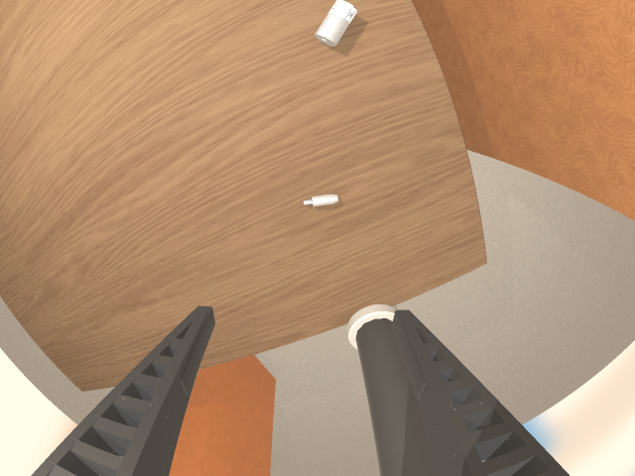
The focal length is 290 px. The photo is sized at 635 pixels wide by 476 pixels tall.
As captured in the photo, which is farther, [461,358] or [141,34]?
[461,358]

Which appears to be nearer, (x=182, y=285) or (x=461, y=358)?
(x=182, y=285)

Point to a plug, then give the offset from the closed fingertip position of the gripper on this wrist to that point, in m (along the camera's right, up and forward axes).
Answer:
(321, 200), offset (0.010, 0.073, 0.238)

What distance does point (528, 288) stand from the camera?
5.442 ft

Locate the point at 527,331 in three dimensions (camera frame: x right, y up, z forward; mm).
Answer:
(1742, -779, 1865)

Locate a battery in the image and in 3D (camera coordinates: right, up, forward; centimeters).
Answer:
(335,23), at (1.9, 22.2, 24.1)

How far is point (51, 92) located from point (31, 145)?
97mm

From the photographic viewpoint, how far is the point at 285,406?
2.02 m

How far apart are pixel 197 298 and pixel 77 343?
38.0cm

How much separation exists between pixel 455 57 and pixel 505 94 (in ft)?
0.72

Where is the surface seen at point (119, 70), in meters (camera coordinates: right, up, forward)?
(-0.250, 0.211, 0.261)

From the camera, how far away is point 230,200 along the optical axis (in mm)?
344

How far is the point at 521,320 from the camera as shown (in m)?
1.80

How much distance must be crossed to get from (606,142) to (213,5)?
635 mm

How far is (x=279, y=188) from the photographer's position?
0.34 m

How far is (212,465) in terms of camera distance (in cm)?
90.2

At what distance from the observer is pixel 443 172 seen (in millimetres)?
340

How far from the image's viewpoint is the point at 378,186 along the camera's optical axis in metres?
0.35

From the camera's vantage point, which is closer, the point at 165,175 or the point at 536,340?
the point at 165,175
